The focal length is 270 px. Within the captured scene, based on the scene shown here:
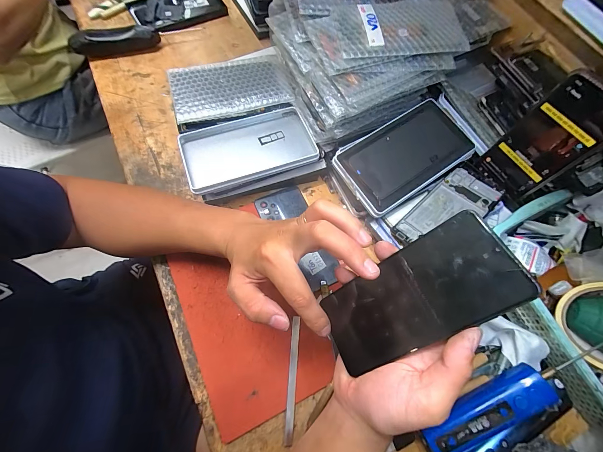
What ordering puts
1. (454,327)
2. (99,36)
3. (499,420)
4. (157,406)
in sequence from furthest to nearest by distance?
1. (99,36)
2. (157,406)
3. (499,420)
4. (454,327)

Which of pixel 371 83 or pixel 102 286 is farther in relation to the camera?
pixel 102 286

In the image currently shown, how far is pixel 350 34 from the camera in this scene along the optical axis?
12.99 inches

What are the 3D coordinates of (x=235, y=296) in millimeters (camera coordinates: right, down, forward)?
(-58, 62, 240)

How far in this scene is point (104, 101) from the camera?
17.27 inches

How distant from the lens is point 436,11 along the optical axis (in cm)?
35.3

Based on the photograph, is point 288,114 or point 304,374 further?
point 288,114

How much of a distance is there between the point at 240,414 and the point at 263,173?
0.948 feet

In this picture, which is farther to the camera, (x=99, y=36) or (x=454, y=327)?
(x=99, y=36)

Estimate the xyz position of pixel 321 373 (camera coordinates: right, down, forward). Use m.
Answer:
(0.024, 0.172, 0.316)

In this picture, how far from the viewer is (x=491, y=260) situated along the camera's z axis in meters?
0.190

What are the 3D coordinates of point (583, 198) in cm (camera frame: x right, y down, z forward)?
(35.7, -3.5, 34.4)

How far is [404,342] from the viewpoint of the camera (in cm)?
21.3

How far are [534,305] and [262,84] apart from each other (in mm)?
451

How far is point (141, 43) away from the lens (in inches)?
18.84

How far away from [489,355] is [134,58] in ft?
2.330

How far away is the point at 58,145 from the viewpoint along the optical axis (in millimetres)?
698

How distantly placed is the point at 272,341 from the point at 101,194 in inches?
10.58

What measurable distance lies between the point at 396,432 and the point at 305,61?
41.1 centimetres

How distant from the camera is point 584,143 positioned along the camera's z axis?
28.1 cm

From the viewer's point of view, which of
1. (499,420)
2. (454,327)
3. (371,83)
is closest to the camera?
(454,327)

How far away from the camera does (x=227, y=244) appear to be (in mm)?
280

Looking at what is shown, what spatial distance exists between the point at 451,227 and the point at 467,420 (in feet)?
0.700
